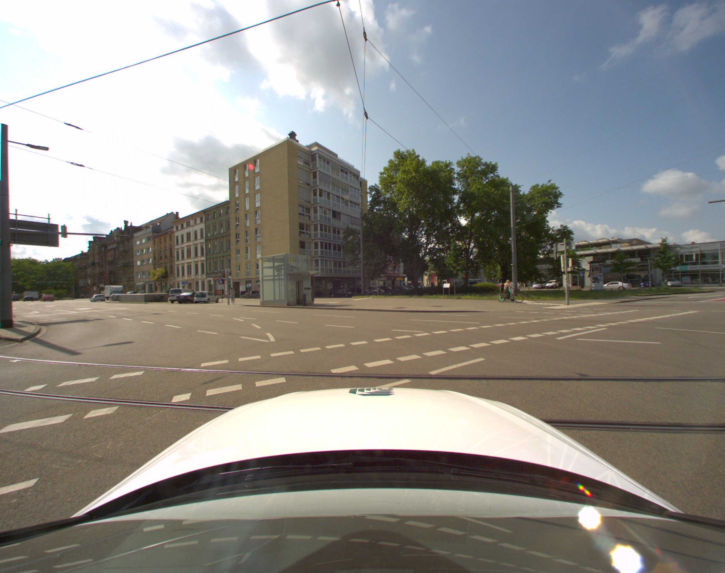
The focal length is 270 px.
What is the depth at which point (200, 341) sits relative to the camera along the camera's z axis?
8.26 meters

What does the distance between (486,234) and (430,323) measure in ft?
88.6

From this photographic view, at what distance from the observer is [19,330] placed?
12.0 m

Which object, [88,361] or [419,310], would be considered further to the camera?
[419,310]

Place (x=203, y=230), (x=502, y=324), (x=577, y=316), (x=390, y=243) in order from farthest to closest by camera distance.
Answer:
(x=203, y=230) > (x=390, y=243) > (x=577, y=316) > (x=502, y=324)

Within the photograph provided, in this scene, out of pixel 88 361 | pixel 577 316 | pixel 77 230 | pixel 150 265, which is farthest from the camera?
pixel 150 265

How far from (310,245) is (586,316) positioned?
37138 mm

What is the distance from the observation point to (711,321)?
8.85 meters

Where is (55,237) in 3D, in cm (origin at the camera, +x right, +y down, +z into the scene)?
(-2113, -319, 1837)

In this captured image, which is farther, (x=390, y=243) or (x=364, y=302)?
(x=390, y=243)

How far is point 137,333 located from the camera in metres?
10.4

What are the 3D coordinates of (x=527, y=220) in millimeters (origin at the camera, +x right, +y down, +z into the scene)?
(22776, -9040, 38647)

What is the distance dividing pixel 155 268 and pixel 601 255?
348 feet

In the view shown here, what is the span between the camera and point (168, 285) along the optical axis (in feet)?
208

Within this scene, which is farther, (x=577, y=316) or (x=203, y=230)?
(x=203, y=230)

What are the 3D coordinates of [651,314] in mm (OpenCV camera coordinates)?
(11862, 1222, 11328)

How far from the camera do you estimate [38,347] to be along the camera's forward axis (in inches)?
331

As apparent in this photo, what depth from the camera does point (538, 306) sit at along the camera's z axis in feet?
57.4

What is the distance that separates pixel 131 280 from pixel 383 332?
97.5m

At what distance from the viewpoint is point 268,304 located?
947 inches

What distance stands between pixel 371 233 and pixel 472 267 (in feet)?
54.1

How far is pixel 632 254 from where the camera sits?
62284 millimetres

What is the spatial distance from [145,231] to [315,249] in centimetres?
6161
